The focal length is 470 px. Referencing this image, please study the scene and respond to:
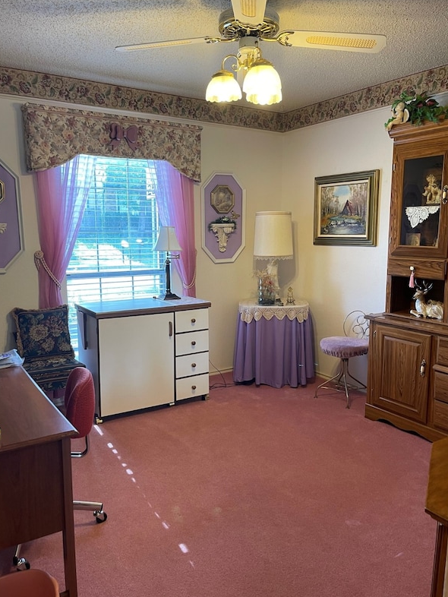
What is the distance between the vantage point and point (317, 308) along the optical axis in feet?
15.8

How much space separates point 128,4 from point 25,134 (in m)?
1.60

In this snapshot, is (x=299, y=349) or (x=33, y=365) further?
(x=299, y=349)

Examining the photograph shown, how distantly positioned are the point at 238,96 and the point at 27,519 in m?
2.13

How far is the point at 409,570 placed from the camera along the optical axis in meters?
2.08

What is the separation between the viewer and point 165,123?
13.8 ft

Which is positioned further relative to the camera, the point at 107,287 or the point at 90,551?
the point at 107,287

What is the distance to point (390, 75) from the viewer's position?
3.64 meters

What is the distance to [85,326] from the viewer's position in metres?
3.81

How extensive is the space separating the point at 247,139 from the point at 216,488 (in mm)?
3429

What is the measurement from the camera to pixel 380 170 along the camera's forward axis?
158 inches

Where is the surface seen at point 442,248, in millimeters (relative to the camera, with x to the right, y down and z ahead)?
(1489, -339, 3186)

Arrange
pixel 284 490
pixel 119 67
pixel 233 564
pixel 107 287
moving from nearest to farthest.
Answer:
pixel 233 564, pixel 284 490, pixel 119 67, pixel 107 287

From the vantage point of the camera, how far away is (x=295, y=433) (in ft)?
11.4

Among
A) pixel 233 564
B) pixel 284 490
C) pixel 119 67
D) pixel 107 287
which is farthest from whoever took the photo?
pixel 107 287

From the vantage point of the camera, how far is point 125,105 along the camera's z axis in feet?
13.3

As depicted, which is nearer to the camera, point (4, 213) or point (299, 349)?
point (4, 213)

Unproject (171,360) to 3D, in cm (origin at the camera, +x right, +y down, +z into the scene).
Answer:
(-44, 52, 394)

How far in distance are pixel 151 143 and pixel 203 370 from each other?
2.05 meters

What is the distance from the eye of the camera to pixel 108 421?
12.1 ft

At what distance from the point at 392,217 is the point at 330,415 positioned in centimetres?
163

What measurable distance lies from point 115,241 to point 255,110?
1956mm

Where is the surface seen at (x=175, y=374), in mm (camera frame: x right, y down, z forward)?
(-409, 641, 3984)
